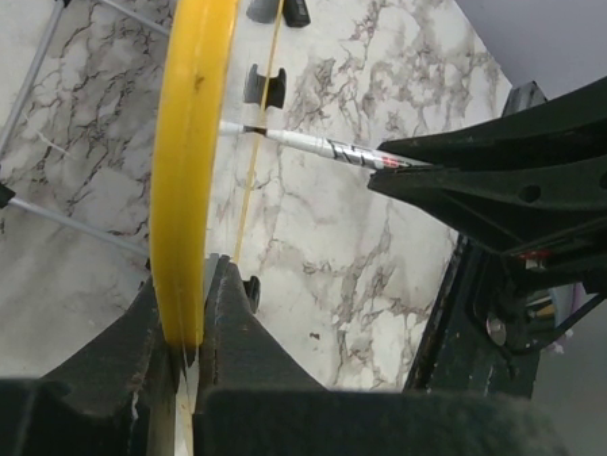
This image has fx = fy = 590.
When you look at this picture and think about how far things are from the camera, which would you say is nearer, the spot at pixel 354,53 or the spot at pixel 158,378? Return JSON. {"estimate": "spot at pixel 158,378"}
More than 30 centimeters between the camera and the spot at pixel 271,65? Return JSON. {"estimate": true}
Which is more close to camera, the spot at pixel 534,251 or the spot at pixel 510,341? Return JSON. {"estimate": "spot at pixel 534,251"}
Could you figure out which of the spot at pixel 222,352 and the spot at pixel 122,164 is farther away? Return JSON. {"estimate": "spot at pixel 122,164"}
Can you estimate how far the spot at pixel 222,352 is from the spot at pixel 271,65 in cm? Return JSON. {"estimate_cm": 39.5}
